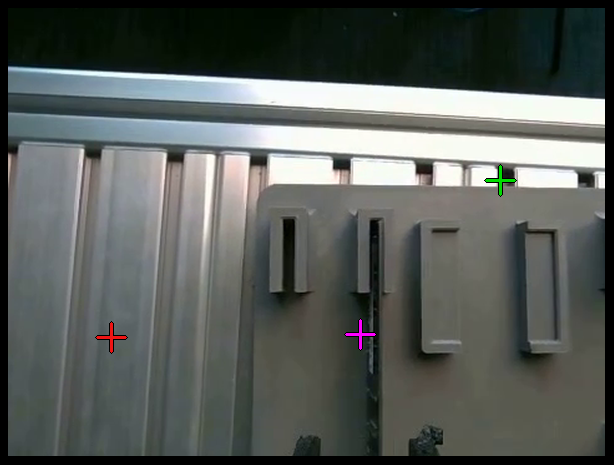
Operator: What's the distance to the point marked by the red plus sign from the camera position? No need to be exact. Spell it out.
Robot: twenty-three centimetres
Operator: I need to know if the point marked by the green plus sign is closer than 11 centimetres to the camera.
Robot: no
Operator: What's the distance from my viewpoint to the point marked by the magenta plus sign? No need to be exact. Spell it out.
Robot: twenty-two centimetres
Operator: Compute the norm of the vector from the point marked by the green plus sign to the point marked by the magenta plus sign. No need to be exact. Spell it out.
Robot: ten centimetres
